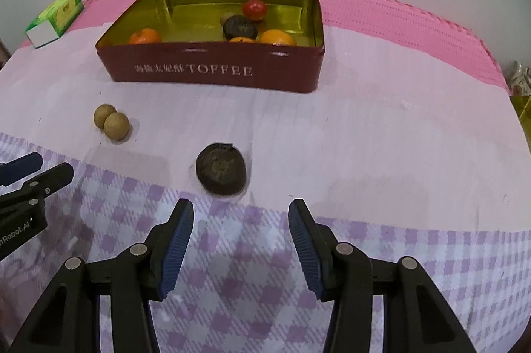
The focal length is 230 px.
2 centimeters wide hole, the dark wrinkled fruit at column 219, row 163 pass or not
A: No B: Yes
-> A
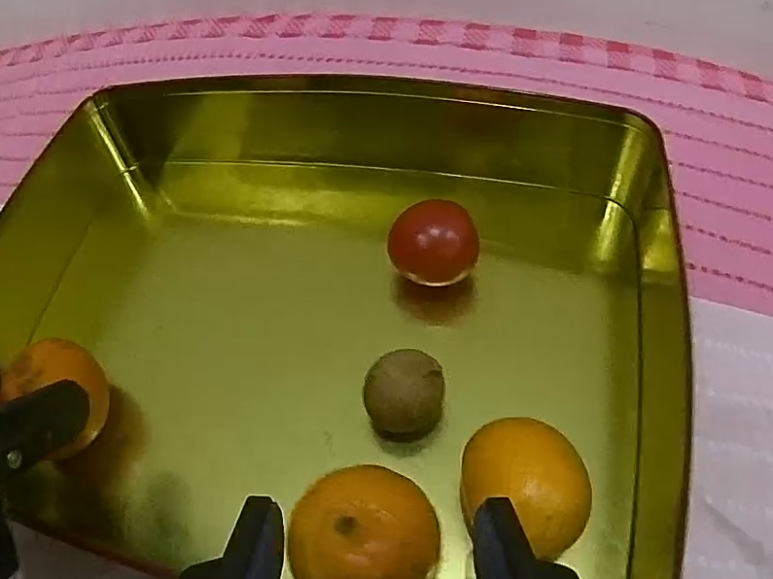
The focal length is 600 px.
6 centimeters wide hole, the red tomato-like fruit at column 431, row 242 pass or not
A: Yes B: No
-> A
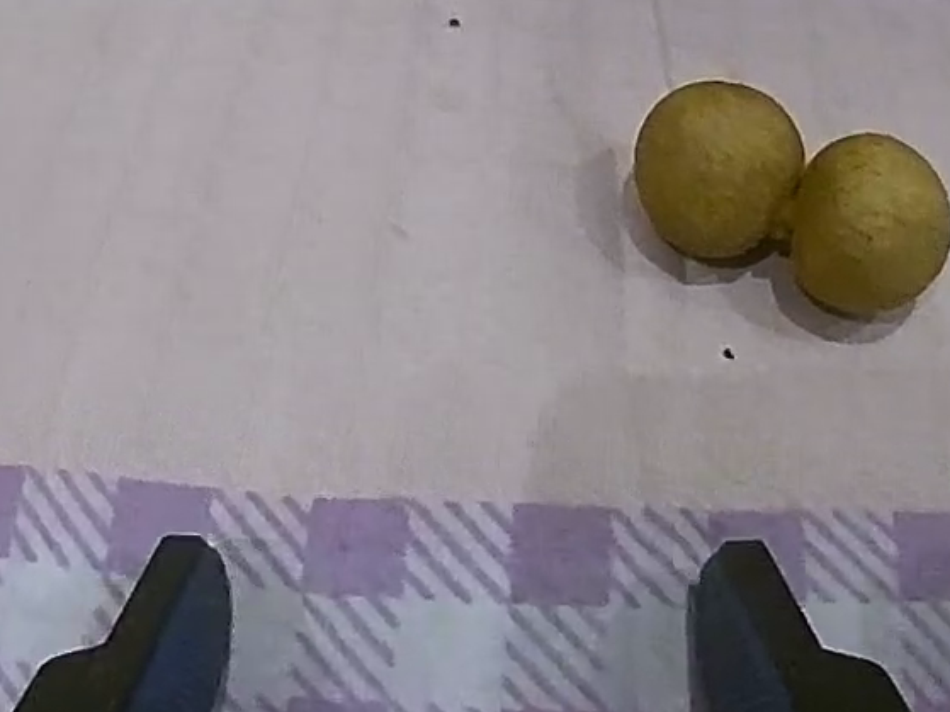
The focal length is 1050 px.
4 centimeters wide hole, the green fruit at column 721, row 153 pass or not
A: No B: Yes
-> B
